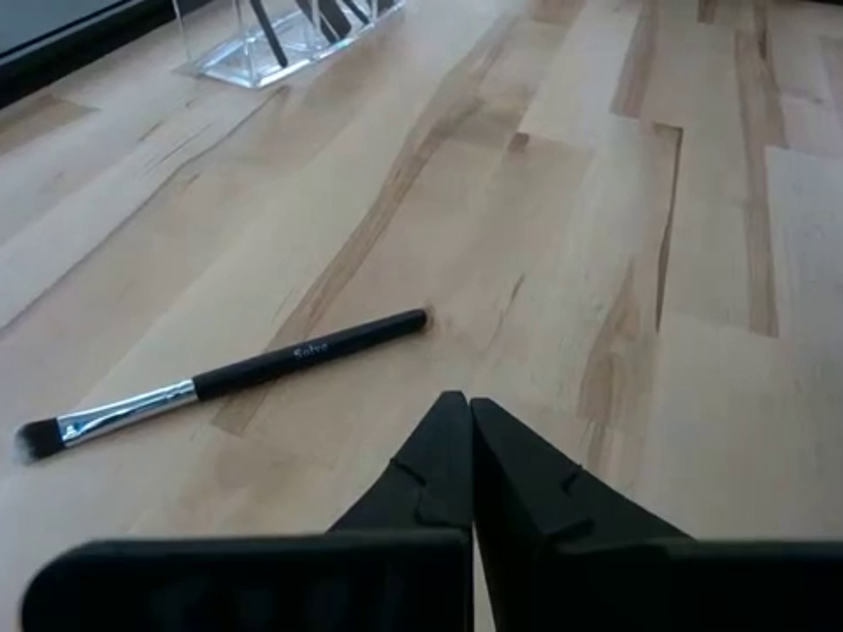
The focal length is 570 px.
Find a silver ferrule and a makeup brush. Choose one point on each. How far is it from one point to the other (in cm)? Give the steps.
Silver ferrule: at (85, 423), depth ≈ 17.5 cm
Makeup brush: at (44, 438), depth ≈ 17.0 cm
Gap in the image plane ≈ 1.0 cm
Depth gap = 17.5 − 17.0 = 0.5 cm
Straight-line distance = √(gap in the image plane² + depth gap²) = √(1.0² + 0.5²) = 1.1 cm
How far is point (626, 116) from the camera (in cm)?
33.0
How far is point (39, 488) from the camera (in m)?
0.163
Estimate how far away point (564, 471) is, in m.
0.074
